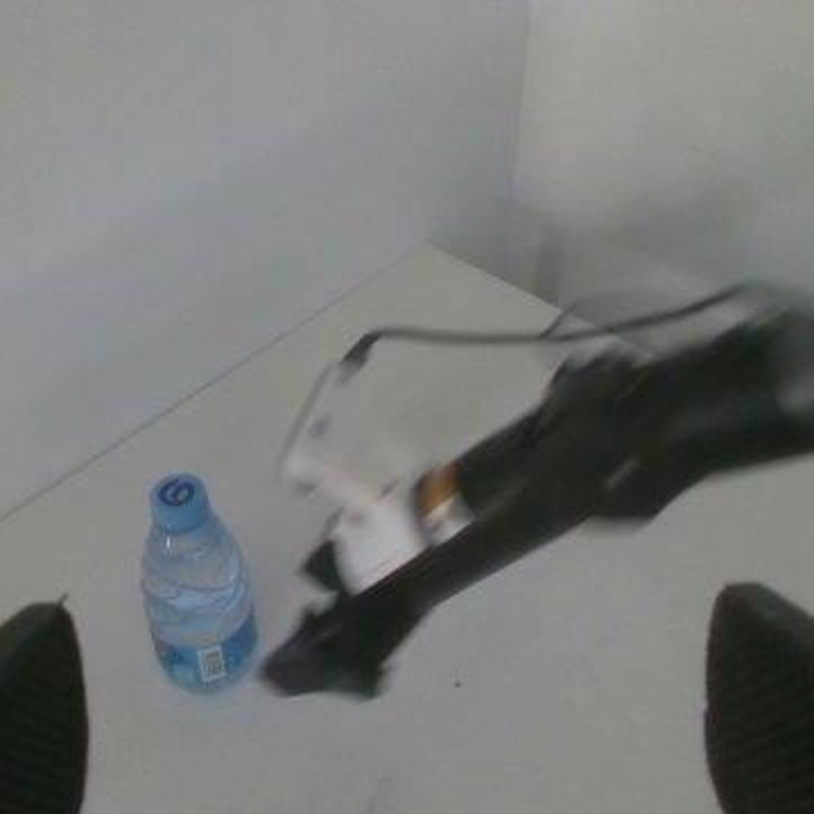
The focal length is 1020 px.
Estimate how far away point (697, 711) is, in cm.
63.4
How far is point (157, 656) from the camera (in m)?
0.701
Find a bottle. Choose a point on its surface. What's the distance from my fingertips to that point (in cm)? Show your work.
Where the fingertips would meet: pixel (393, 674), depth ≈ 11.9 cm
Bottle: pixel (195, 575), depth ≈ 57.1 cm
Ahead = object depth - fingertip depth = 57.1 - 11.9 = 45.2 cm
Right of the fingertips ≈ -9.5 cm
Down from the fingertips ≈ 6.3 cm
Straight-line distance = sqrt(ahead^2 + right^2 + down^2) = sqrt(45.2^2 + (-9.5)^2 + 6.3^2) = 46.6 cm
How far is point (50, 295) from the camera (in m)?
0.707
